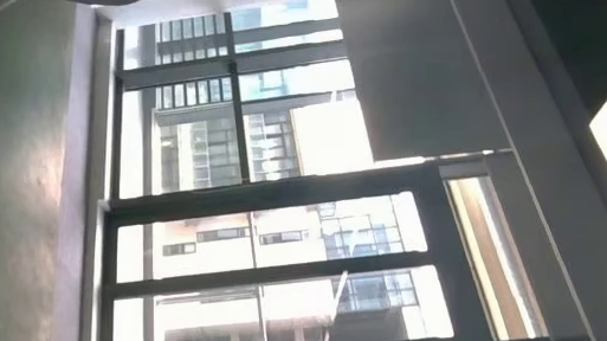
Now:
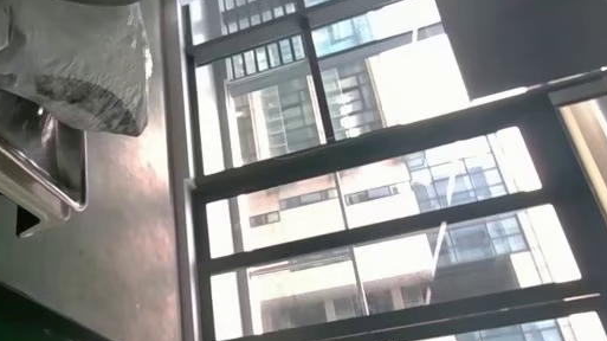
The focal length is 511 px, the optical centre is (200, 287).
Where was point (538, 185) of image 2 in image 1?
[425, 247]
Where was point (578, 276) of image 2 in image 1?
[450, 334]
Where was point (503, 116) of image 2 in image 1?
[400, 181]
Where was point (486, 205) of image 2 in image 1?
[382, 260]
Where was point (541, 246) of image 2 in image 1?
[423, 303]
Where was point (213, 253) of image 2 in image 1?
[120, 278]
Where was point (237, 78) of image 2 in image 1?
[165, 109]
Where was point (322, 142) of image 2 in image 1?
[239, 182]
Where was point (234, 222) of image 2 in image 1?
[147, 248]
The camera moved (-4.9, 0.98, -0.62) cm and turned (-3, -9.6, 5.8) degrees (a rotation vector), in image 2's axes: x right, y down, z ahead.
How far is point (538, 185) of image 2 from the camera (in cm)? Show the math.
Same point in image 1: (425, 247)
Lens distortion: small
With the camera's turn undone = (425, 247) rotated by (3, 9.6, -5.8) degrees = (531, 185)
Parallax in x = 531 − 538 = -7 px, too small to triangulate
Estimated depth ≈ 253.6 cm
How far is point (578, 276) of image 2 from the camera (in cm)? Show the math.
Same point in image 1: (450, 334)
Lens distortion: small
With the camera's turn undone = (450, 334) rotated by (3, 9.6, -5.8) degrees = (569, 278)
Parallax in x = 569 − 578 = -9 px, too small to triangulate
Estimated depth ≈ 237.5 cm
